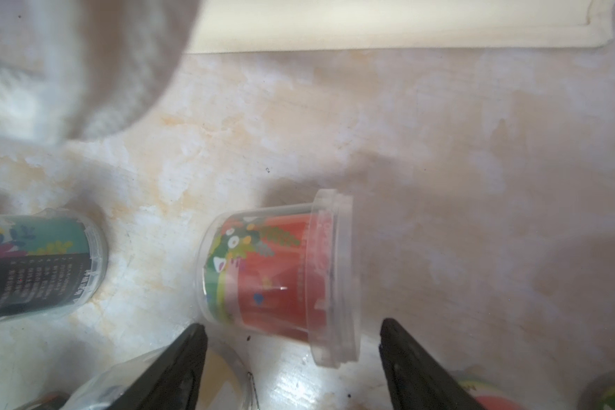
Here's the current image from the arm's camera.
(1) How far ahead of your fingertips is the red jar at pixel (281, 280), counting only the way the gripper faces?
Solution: 12 millimetres
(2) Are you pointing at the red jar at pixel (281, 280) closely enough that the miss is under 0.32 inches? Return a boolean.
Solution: False
